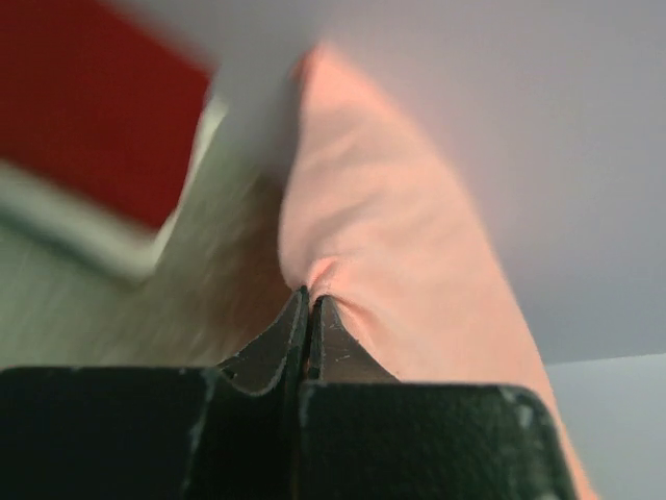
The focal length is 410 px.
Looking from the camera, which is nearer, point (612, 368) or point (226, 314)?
point (226, 314)

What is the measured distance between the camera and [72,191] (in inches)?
12.82

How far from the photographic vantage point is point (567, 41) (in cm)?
37.6

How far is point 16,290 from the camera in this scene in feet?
1.106

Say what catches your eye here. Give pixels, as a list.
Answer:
- cloth (395, 240)

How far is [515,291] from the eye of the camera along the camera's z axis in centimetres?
71.6

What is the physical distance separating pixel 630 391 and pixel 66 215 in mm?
1000

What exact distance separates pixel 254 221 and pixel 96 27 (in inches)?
10.89

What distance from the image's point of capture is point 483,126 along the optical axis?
1.521 feet

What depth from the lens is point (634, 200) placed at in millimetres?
516

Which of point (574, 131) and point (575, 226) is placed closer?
point (574, 131)

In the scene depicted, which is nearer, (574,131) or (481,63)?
(481,63)

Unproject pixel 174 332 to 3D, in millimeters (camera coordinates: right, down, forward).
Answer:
(-167, 85, 430)

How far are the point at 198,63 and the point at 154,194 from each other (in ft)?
0.582

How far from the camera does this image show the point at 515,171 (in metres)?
0.508

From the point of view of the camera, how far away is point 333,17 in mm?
391

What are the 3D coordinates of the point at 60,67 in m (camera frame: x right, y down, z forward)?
(-0.237, -0.163, 0.353)

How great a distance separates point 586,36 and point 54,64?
1.565 feet
